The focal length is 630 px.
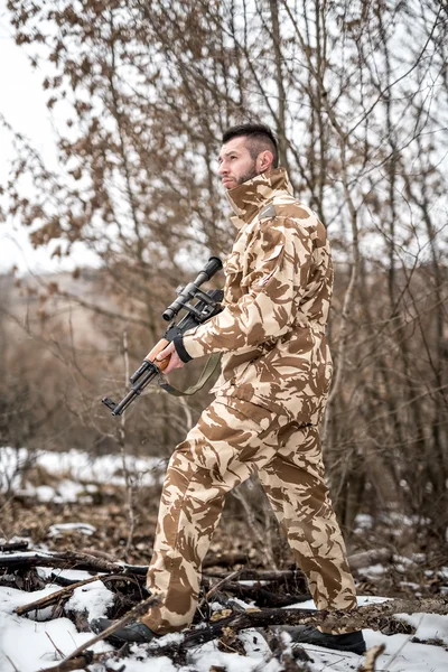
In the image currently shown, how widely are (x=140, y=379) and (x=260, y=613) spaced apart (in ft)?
3.72

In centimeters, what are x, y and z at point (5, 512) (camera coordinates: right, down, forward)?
(-213, 171, 613)

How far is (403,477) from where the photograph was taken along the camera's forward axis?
236 inches

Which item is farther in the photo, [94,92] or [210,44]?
[94,92]

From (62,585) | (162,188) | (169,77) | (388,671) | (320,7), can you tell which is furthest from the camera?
(162,188)

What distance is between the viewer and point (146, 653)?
2328 millimetres

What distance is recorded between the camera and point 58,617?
271 cm

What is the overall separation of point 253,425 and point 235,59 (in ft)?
9.42

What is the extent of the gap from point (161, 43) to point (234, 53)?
1.66 feet

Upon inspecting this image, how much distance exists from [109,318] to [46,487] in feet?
8.61

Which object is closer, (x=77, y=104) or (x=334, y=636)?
(x=334, y=636)

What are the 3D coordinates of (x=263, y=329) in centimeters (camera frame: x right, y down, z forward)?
(15, -2, 243)

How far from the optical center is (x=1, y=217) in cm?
573

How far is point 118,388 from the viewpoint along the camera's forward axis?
514 cm

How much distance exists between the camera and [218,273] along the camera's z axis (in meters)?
5.90

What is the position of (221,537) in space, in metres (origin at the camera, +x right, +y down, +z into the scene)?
(-0.03, 2.07, 6.51)

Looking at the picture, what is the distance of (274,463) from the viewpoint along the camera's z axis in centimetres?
275

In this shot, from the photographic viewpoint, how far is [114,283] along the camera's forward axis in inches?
292

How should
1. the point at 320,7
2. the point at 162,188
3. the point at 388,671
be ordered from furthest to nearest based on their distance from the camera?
the point at 162,188 → the point at 320,7 → the point at 388,671

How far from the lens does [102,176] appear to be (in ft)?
18.6

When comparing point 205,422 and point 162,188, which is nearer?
point 205,422

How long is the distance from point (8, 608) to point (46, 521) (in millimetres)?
4071

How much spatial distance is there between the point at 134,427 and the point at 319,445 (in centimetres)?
304
